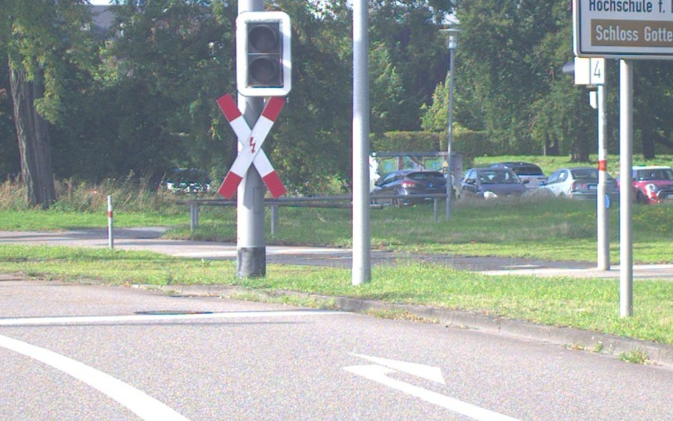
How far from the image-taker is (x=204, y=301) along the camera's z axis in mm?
23274

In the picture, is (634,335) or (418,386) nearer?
(418,386)

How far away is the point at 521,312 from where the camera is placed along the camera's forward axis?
1985 centimetres

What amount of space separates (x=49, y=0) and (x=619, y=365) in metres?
29.0

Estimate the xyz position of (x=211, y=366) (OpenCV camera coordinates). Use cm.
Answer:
(-90, 112, 1578)

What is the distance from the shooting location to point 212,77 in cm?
5389

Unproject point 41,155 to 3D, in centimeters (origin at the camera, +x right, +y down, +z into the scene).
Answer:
(-760, -143, 5636)

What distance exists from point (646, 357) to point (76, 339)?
15.7 feet

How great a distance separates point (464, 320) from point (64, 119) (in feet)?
95.4

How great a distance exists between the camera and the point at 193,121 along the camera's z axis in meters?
54.7

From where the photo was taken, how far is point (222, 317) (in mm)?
20789

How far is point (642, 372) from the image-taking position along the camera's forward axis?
52.0ft

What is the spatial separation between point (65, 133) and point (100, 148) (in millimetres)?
8065

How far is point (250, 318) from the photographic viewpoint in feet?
68.2

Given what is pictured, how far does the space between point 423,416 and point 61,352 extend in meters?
4.70

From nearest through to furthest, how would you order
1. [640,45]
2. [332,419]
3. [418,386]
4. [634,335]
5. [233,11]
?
[332,419] → [418,386] → [634,335] → [640,45] → [233,11]

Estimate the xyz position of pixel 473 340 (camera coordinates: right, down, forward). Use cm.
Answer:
(115, 108, 1824)

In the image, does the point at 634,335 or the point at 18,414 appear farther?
the point at 634,335

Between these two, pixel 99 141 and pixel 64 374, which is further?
pixel 99 141

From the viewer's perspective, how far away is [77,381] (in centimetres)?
1465

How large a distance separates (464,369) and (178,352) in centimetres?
234

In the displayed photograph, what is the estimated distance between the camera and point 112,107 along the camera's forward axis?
55293 millimetres

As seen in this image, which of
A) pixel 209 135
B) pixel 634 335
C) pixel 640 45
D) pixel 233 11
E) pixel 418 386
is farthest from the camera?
pixel 209 135
